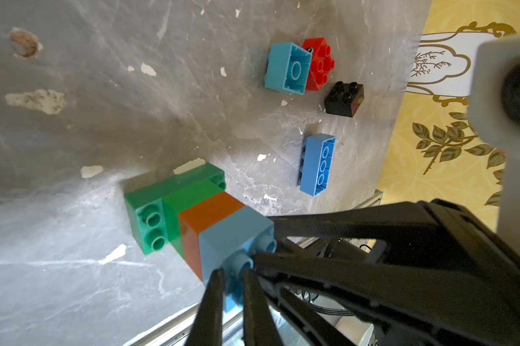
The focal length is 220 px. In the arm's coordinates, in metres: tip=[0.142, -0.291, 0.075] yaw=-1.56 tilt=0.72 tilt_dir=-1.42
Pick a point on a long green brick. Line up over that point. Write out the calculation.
Long green brick: at (151, 223)
Where the gripper would land: (200, 251)
Offset right in the picture ≈ -0.011 m
Offset up in the picture ≈ 0.001 m
Picture right, in the arm's axes = (cos(yaw), sin(yaw)) = (cos(-1.56), sin(-1.56)) = (0.011, -1.000)
Picture up, in the arm's axes = (-sin(yaw), cos(yaw)) = (1.000, 0.011)
Move = offset right · picture right + offset up · picture up = -0.011 · (0.011, -1.000) + 0.001 · (1.000, 0.011) = (0.001, 0.011) m
Target = tip + move = (0.142, -0.291) + (0.001, 0.011) = (0.143, -0.280) m
Length of the move = √(0.001² + 0.011²) = 0.011 m
Already lined up (within 0.02 m)? 0.011 < 0.02, so yes
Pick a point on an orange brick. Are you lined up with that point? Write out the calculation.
Orange brick: at (211, 211)
Where the gripper would land: (200, 251)
Offset right in the picture ≈ 0.014 m
Offset up in the picture ≈ 0.011 m
Picture right, in the arm's axes = (cos(yaw), sin(yaw)) = (cos(-1.56), sin(-1.56)) = (0.011, -1.000)
Picture up, in the arm's axes = (-sin(yaw), cos(yaw)) = (1.000, 0.011)
Move = offset right · picture right + offset up · picture up = 0.014 · (0.011, -1.000) + 0.011 · (1.000, 0.011) = (0.011, -0.014) m
Target = tip + move = (0.142, -0.291) + (0.011, -0.014) = (0.153, -0.305) m
Length of the move = √(0.011² + (-0.014)²) = 0.018 m
Lined up (within 0.02 m)? 0.018 < 0.02, so yes
